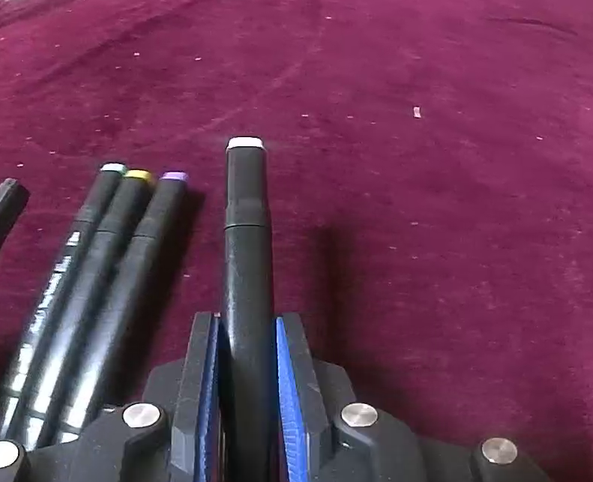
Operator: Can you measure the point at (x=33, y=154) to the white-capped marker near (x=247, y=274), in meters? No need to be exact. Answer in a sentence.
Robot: Between the point at (x=33, y=154) and the white-capped marker near (x=247, y=274), the distance is 0.20 meters.
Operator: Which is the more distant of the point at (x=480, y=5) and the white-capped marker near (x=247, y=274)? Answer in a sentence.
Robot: From the camera's viewpoint, the farther of the point at (x=480, y=5) and the white-capped marker near (x=247, y=274) is the point at (x=480, y=5).
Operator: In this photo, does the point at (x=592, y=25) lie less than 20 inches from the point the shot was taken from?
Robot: yes
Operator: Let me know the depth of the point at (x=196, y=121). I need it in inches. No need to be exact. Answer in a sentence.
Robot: Relative to the camera, the point at (x=196, y=121) sits at a depth of 10 inches.
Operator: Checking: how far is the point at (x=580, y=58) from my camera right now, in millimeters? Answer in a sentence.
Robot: Seen from the camera, the point at (x=580, y=58) lies at a depth of 231 millimeters.
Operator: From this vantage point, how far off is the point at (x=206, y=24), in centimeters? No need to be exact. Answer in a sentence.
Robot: The range from the camera to the point at (x=206, y=24) is 30 centimeters.
